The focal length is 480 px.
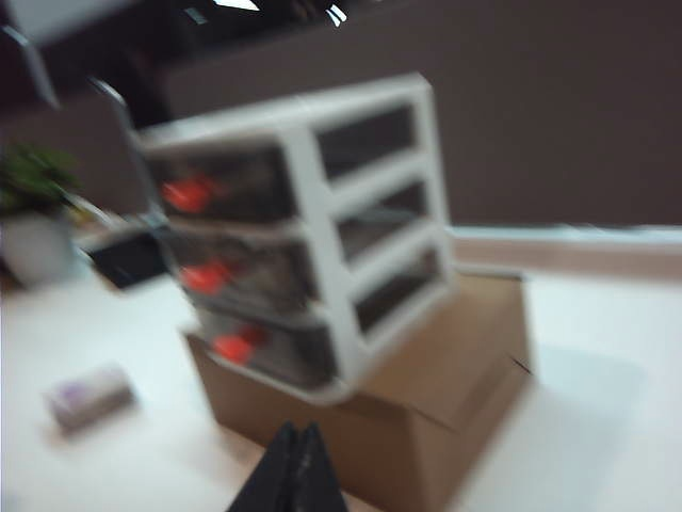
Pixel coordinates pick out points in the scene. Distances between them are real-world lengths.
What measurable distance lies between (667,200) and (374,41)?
0.432 metres

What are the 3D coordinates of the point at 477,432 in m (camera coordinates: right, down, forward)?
(0.090, 0.123, 0.337)

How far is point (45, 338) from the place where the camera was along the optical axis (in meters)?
0.707

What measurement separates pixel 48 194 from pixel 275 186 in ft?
2.691

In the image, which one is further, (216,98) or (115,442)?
(216,98)

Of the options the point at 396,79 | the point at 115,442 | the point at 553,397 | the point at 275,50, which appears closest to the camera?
the point at 553,397

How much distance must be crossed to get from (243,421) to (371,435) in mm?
152

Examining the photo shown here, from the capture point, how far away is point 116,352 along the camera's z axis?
0.616 metres

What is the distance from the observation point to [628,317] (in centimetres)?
47.3

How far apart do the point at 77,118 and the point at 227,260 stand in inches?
47.54

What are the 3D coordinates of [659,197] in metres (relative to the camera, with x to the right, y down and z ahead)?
(0.373, -0.068, 0.582)

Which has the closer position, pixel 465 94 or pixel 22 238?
pixel 465 94

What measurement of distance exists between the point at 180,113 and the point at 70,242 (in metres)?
0.345

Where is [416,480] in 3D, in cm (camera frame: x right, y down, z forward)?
(4.1, 13.4, 28.8)

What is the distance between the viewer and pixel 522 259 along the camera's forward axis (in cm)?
63.9

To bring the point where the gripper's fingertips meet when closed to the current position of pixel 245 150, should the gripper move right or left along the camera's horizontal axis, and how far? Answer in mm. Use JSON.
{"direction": "left", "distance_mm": 41}

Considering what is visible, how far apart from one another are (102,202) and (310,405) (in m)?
1.268

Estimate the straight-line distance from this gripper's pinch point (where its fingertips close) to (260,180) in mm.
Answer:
171

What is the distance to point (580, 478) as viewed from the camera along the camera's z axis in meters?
0.315

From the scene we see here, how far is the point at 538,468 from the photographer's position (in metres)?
0.328

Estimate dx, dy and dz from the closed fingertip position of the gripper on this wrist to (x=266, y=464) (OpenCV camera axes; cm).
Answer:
(-0.5, -0.1, -1.1)

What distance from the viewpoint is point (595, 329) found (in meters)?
0.464

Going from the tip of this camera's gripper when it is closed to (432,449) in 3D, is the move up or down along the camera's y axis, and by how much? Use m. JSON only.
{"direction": "down", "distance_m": 0.079}

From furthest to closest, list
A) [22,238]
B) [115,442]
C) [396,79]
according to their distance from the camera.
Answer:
[22,238]
[396,79]
[115,442]

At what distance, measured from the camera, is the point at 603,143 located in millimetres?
589

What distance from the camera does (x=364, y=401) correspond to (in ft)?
0.945

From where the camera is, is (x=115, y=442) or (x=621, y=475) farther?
(x=115, y=442)
